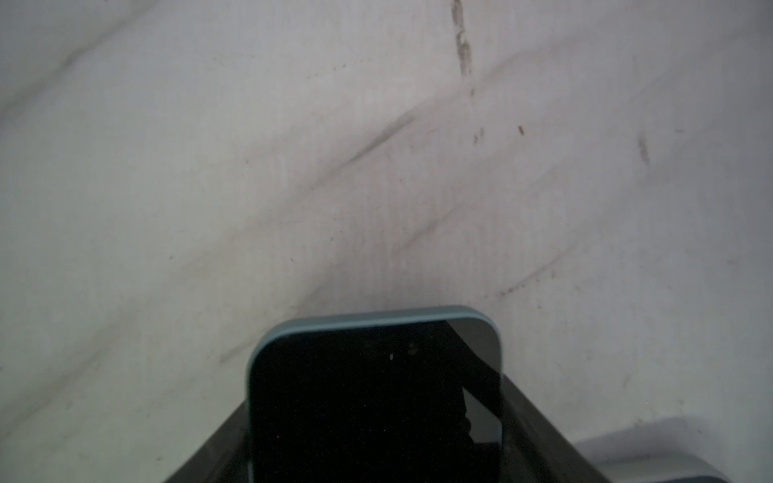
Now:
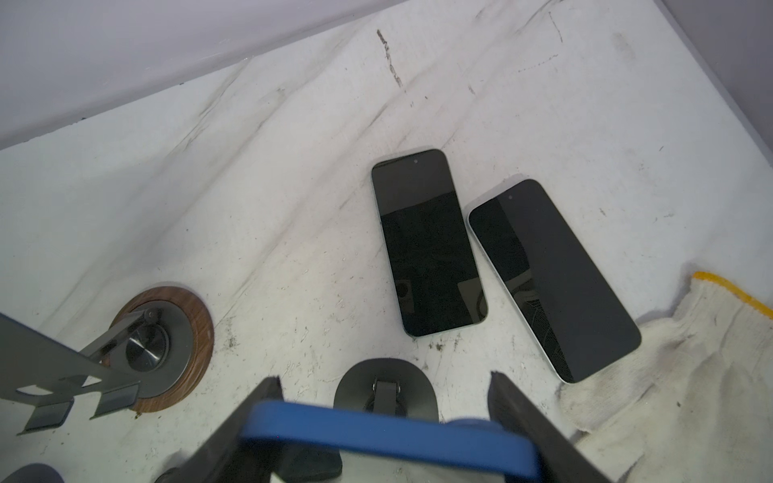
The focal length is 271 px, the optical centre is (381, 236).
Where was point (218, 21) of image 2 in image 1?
out of view
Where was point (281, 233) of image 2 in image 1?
[58, 378]
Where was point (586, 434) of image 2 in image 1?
out of view
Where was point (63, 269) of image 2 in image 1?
out of view
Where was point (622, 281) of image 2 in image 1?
out of view
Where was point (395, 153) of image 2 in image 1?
[397, 261]
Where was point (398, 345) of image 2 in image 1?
out of view
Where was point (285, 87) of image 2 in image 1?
out of view
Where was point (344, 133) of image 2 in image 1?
[282, 158]
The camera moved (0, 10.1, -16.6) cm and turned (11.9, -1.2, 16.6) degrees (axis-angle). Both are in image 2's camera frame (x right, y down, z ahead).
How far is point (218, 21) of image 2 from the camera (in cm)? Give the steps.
Same point in image 1: out of view, so can't triangulate
Estimated depth: about 28.4 cm
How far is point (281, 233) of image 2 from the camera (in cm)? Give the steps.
Same point in image 1: (58, 378)
Lens distortion: small, but non-square pixels can throw off triangulation
Estimated depth: about 25.0 cm
